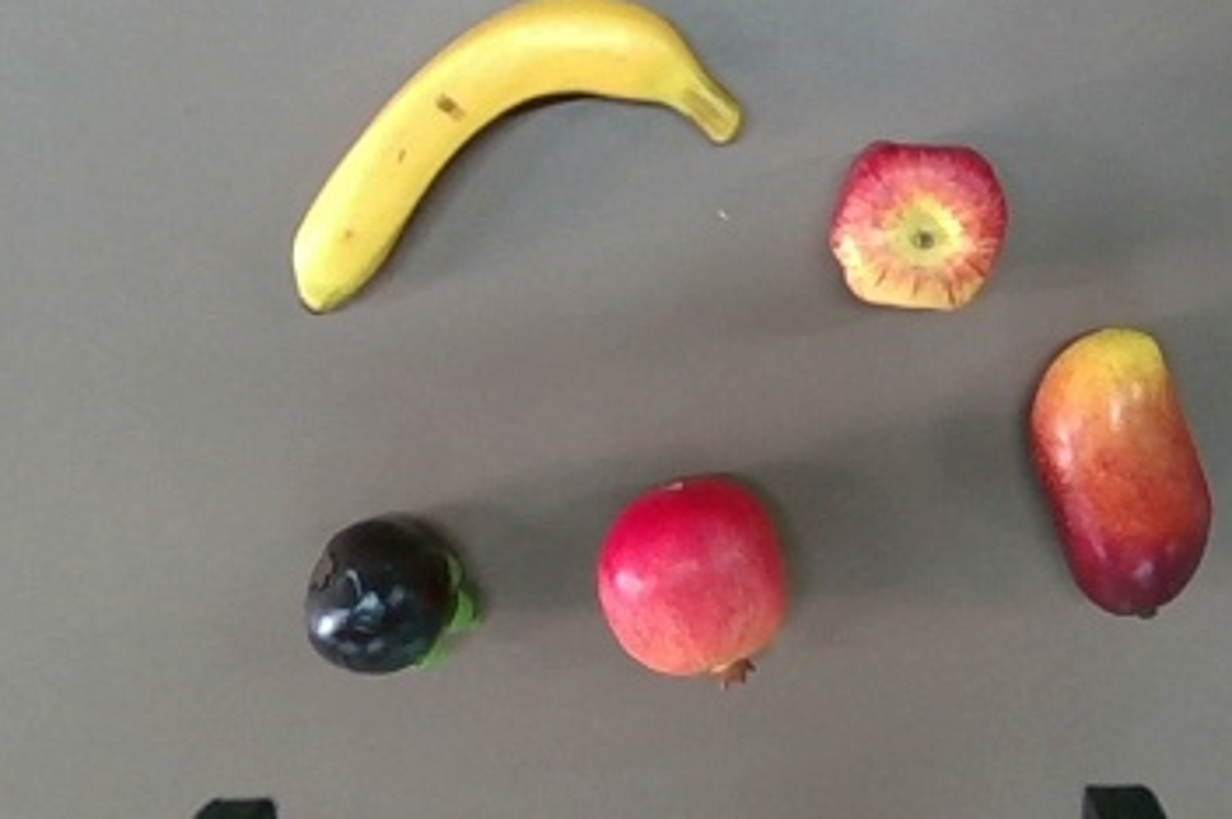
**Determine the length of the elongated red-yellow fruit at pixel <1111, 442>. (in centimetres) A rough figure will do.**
Roughly 12 cm at its longest.

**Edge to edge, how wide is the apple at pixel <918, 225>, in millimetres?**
62 mm, roughly.

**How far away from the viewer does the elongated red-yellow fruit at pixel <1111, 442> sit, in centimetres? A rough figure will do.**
It's about 54 cm away.

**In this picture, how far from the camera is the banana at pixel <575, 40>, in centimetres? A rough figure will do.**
I'd say 51 cm.

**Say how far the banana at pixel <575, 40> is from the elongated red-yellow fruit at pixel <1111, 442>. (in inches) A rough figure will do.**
10 in

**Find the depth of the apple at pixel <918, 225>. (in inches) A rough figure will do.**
Maybe 20 in.

